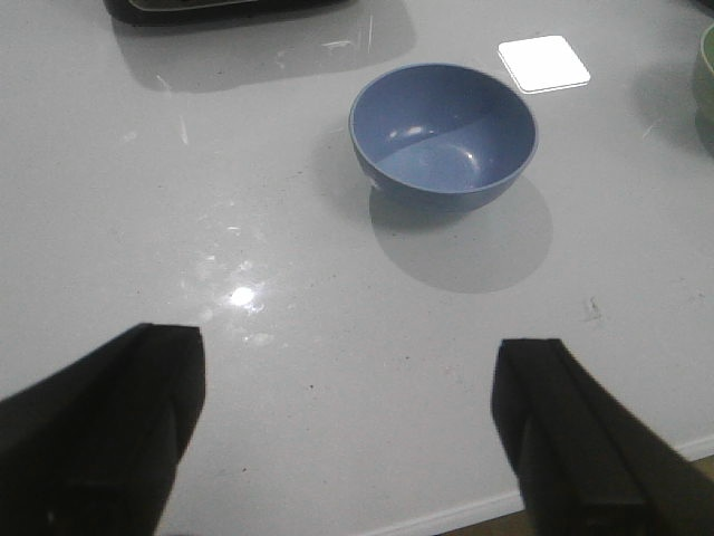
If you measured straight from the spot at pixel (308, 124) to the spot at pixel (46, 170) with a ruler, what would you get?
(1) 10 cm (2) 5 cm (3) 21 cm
3
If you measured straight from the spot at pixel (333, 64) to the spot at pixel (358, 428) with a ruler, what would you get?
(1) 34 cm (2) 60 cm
1
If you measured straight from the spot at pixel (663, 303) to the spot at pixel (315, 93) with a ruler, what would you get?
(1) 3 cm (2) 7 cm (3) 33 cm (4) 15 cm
3
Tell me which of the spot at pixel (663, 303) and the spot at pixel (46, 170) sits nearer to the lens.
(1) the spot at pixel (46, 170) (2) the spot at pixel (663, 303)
2
